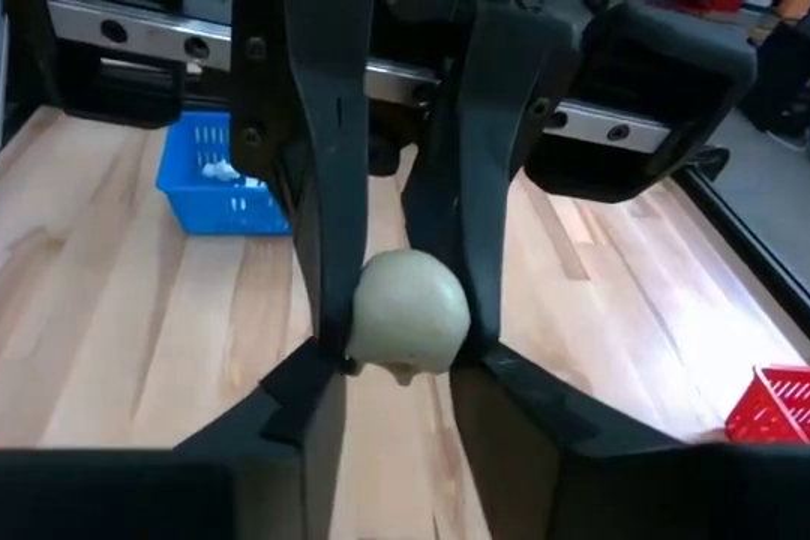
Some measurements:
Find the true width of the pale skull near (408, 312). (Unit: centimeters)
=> 2.1 centimeters
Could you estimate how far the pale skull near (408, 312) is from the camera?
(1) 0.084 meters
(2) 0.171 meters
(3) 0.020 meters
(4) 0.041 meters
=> (1) 0.084 meters
